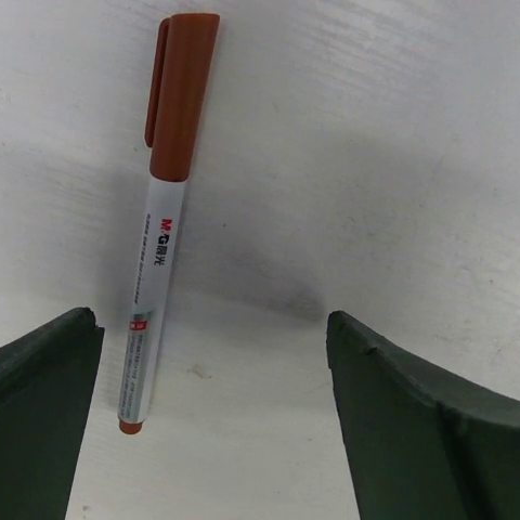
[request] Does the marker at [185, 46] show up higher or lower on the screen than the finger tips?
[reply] Higher.
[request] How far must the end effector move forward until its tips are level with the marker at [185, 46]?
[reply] 32 mm forward.
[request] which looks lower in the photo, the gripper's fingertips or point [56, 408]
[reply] Point [56, 408].
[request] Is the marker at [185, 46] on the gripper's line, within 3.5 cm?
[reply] no
